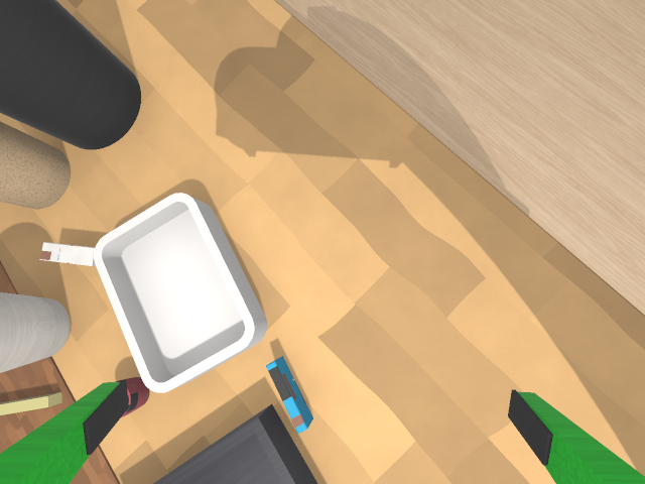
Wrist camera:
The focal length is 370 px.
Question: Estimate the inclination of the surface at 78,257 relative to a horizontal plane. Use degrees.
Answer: 0

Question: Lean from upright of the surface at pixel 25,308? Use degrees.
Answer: 7

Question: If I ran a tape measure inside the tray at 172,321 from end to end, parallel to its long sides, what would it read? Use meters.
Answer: 0.14

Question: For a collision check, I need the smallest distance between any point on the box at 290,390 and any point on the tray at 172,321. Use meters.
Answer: 0.02

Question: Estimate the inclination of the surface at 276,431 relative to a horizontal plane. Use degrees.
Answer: 90

